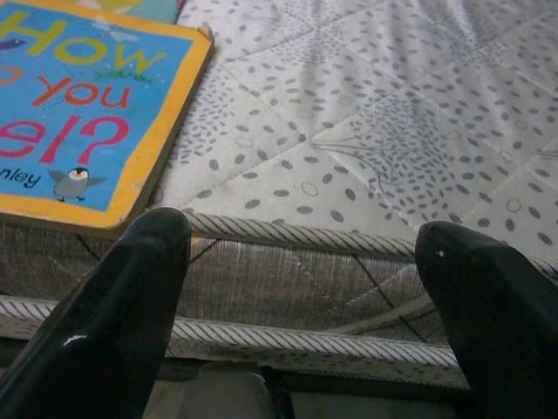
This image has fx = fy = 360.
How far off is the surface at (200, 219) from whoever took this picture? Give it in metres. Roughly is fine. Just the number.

0.18

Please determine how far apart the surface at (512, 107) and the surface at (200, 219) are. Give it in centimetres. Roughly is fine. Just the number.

25

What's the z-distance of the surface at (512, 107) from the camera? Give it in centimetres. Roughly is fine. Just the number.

27

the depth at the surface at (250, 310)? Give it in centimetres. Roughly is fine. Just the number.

20

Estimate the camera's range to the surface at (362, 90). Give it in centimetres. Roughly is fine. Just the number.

26

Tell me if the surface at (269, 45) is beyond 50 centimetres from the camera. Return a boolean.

false

